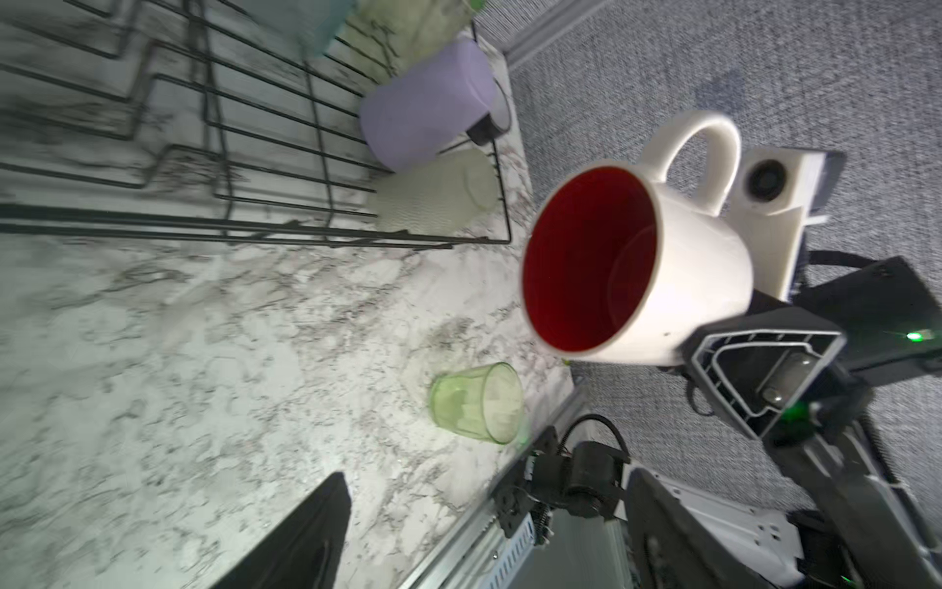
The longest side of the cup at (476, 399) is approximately 10.7 cm.
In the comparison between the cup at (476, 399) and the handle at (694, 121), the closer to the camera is the handle.
